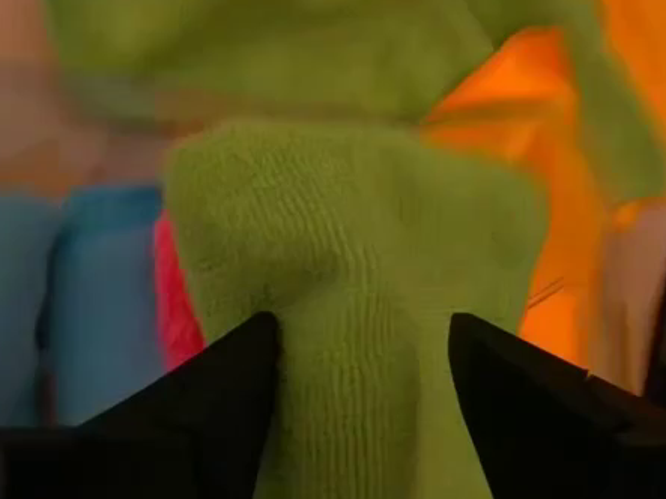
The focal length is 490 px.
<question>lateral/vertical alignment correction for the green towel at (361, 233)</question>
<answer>Correction is 0.3 centimeters left and 2.5 centimeters up.</answer>
